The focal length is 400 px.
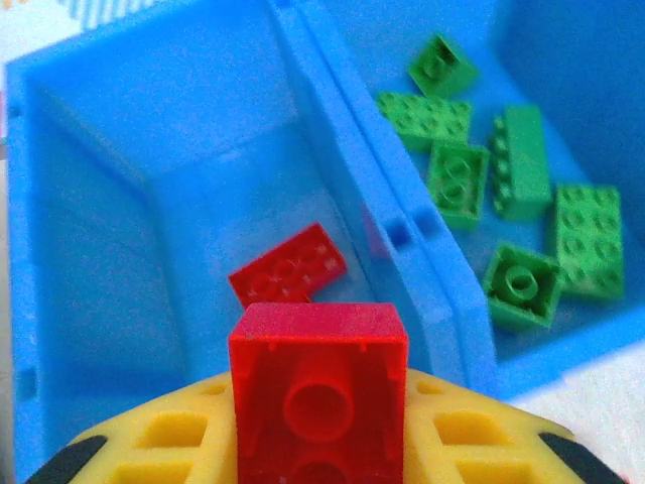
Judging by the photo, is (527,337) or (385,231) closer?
(385,231)

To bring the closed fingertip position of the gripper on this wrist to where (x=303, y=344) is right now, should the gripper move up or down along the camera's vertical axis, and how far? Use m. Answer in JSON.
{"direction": "up", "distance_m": 0.019}

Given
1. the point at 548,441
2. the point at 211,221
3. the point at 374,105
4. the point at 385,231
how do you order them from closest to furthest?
1. the point at 548,441
2. the point at 385,231
3. the point at 374,105
4. the point at 211,221

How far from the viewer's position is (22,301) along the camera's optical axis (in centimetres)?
15.2

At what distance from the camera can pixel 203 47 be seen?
0.737 ft

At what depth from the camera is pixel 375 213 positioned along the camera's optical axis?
0.464 feet

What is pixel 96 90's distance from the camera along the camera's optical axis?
0.222m

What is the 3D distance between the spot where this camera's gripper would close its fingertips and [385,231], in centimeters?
6.5

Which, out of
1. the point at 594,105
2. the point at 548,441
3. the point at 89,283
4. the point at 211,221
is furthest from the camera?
the point at 211,221

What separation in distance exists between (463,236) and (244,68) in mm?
171

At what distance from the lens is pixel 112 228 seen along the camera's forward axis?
231 millimetres

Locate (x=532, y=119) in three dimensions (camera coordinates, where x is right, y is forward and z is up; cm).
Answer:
(12.9, 23.4, 7.4)

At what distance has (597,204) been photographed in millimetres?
218

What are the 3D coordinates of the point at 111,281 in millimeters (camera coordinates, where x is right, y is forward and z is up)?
(-109, 208, -20)

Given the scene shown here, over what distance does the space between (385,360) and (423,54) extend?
0.890 ft

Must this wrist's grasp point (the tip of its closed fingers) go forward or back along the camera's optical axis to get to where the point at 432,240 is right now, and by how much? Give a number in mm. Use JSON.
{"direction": "forward", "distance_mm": 42}

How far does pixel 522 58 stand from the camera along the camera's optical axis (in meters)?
0.261

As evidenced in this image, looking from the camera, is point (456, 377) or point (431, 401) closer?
point (431, 401)

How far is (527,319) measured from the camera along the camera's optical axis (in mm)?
183

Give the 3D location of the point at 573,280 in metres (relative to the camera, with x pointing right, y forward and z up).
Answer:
(0.133, 0.203, -0.019)

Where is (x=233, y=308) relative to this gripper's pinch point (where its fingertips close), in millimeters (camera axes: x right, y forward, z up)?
(-54, 160, -6)

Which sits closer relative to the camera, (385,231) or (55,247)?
(385,231)

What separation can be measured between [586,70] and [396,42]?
11.5 cm

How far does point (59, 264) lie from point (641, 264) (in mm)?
296

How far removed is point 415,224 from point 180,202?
0.203 metres

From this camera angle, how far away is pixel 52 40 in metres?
0.313
